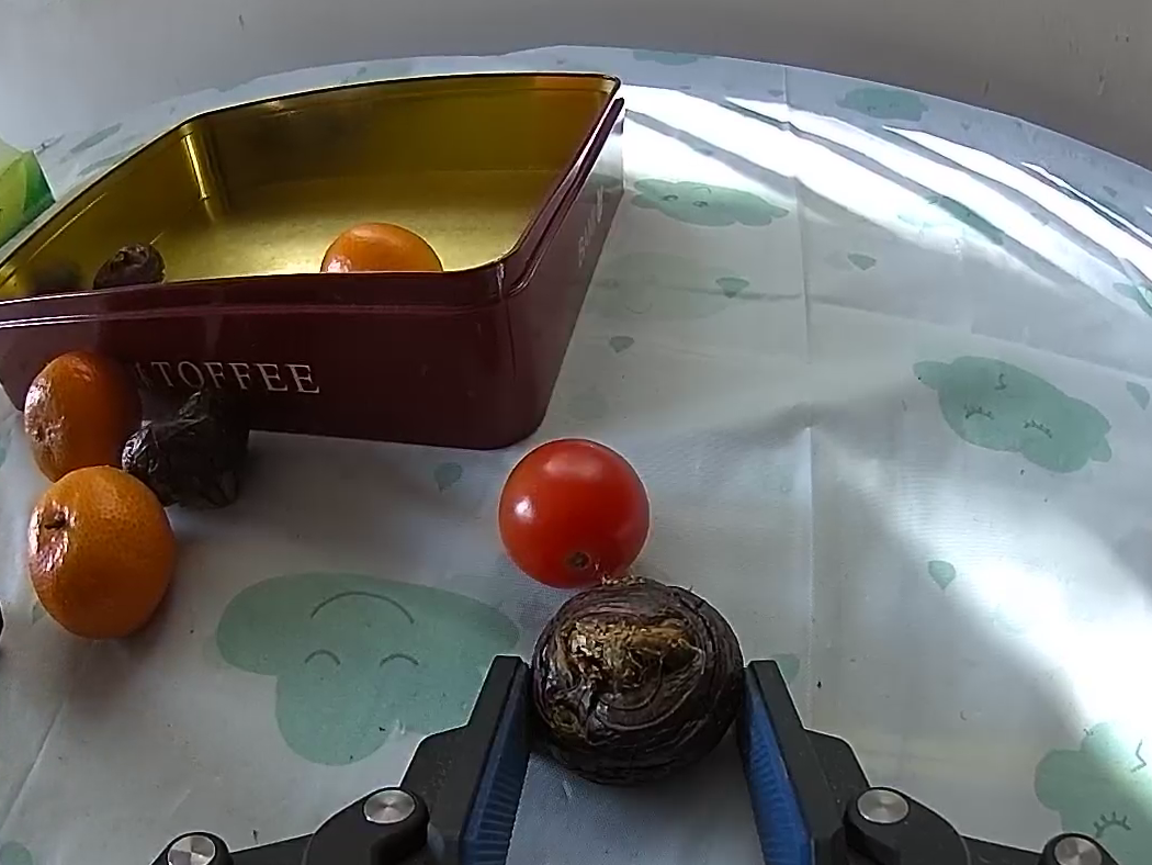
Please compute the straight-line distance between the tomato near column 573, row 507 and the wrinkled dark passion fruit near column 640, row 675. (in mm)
37 millimeters

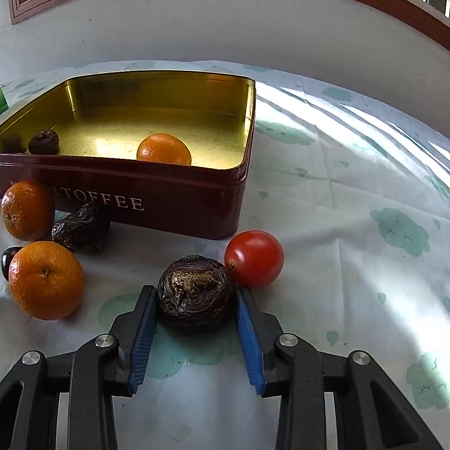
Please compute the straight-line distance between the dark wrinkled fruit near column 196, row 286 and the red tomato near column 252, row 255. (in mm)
31 millimeters

